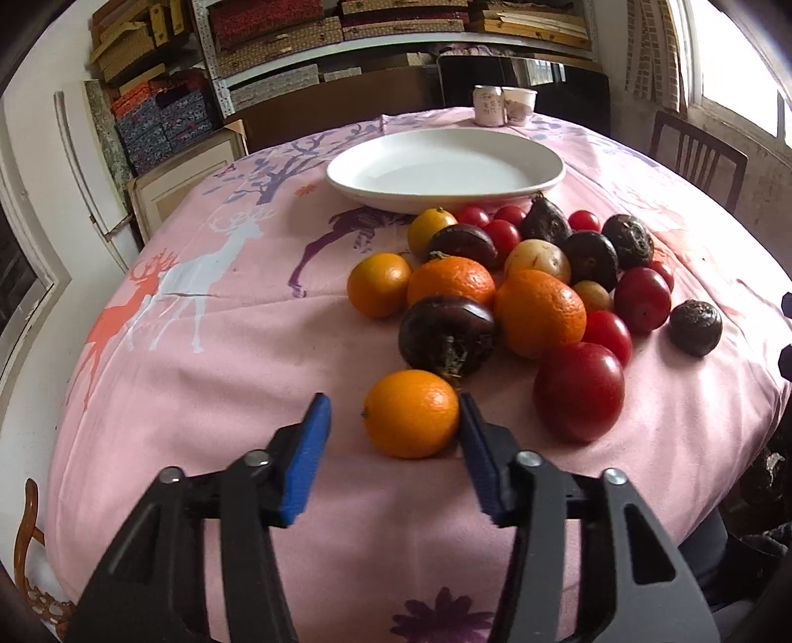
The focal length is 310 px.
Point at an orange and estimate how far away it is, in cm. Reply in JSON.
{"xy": [411, 409], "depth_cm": 10.6}
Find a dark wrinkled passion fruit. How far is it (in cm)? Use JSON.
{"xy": [631, 237], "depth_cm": 13.9}
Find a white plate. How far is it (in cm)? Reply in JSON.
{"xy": [408, 172], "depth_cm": 32.9}
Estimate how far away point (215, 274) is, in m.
0.251
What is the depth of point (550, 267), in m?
0.150
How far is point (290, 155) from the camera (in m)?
0.529
